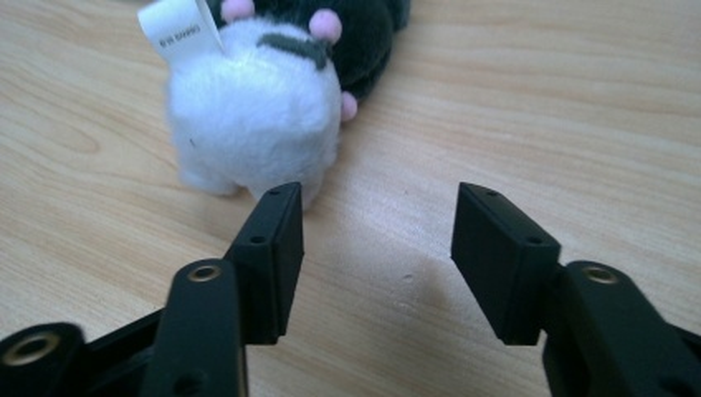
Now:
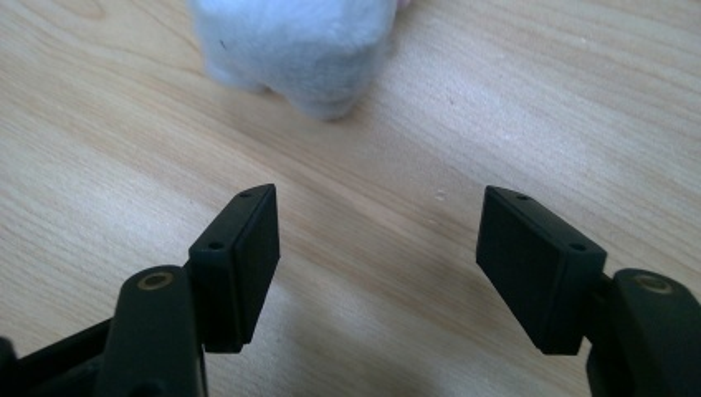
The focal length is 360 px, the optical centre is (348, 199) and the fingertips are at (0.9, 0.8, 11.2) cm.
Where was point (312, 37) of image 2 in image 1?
[266, 127]
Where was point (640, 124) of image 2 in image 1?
[578, 196]
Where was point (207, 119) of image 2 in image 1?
[179, 226]
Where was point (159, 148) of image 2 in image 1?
[130, 256]
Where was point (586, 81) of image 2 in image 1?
[520, 166]
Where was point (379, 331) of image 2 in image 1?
out of view
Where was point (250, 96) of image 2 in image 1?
[221, 202]
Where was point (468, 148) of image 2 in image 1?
[428, 230]
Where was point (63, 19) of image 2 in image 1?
[62, 155]
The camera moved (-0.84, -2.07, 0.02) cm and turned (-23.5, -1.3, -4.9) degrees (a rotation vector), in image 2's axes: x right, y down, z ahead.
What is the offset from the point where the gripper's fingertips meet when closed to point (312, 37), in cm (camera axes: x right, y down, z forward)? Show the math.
Match in image 1: (266, 127)
Lens distortion: small
Corrected for the turn = (266, 127) rotated by (23.5, 1.3, 4.9) degrees = (274, -59)
Disparity in y = -59 - 37 = -96 px
Pixels from centre = -59 - 199 = -258 px
Depth = (focal length * move down - pixels from centre * move ahead) / disparity = (360 * (-2.07) - (-258) * 0.02) / (-96) = (-745.2 - (-5.16)) / (-96) = -740.04 / (-96) = 7.7 cm
Right of the camera = (x - centre x) * depth / focal length = (312 - 348) * 7.7 / 360 = -0.8 cm
Down from the camera = (y - centre y) * depth / focal length = (37 - 199) * 7.7 / 360 = -3.5 cm
Offset = (right, down, depth) - fingertips = (-0.8, -3.5, 7.7) - (0.9, 0.8, 11.2) = (-1.7, -4.3, -3.5) cm
Is that point where the fingertips would close? no
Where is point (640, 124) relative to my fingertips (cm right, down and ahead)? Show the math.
Match in image 1: (578, 196)
Lens distortion: small
Corrected for the turn = (578, 196) rotated by (23.5, 1.3, 4.9) degrees = (615, 61)
Disparity in y = 61 - 124 = -63 px
Pixels from centre = 61 - 199 = -138 px
Depth = (focal length * move down - pixels from centre * move ahead) / disparity = (360 * (-2.07) - (-138) * 0.02) / (-63) = (-745.2 - (-2.76)) / (-63) = -742.44 / (-63) = 11.8 cm
Right of the camera = (x - centre x) * depth / focal length = (640 - 348) * 11.8 / 360 = 9.6 cm
Down from the camera = (y - centre y) * depth / focal length = (124 - 199) * 11.8 / 360 = -2.5 cm
Offset = (right, down, depth) - fingertips = (9.6, -2.5, 11.8) - (0.9, 0.8, 11.2) = (8.7, -3.3, 0.6) cm
Is that point where the fingertips would close? no
